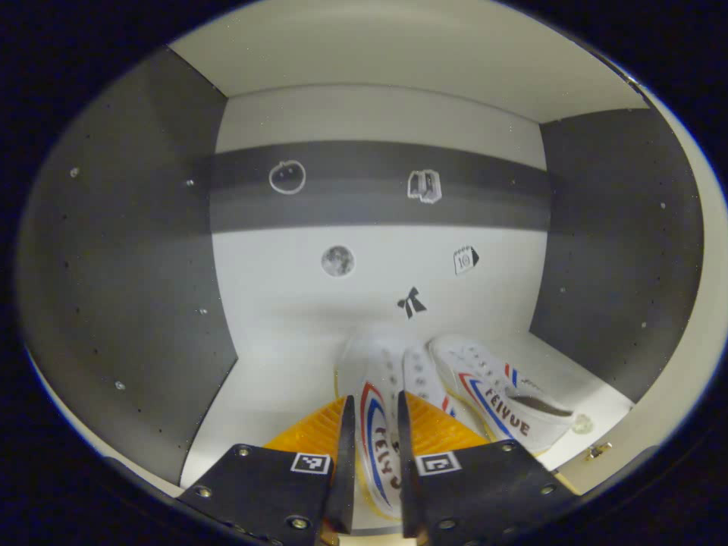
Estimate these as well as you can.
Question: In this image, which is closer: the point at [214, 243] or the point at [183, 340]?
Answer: point at [183, 340]

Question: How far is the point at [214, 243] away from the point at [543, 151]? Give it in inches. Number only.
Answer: 22.1

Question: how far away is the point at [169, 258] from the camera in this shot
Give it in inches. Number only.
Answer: 7.2

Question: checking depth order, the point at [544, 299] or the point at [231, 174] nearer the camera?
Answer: point at [231, 174]

